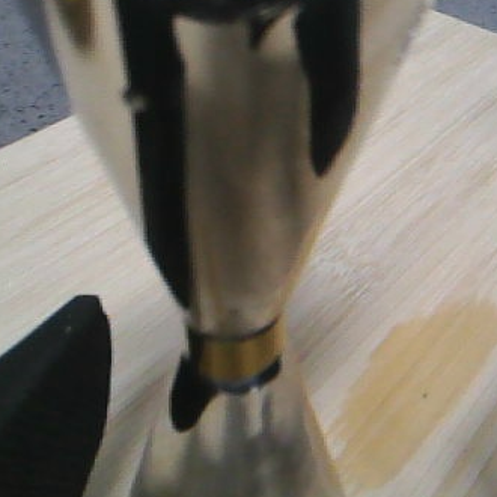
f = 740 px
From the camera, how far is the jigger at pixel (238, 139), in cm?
6.8cm
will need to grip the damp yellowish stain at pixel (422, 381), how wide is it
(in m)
0.021m
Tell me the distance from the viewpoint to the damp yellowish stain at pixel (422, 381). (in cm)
16.5cm
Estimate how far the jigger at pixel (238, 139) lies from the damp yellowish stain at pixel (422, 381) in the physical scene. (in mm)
114mm
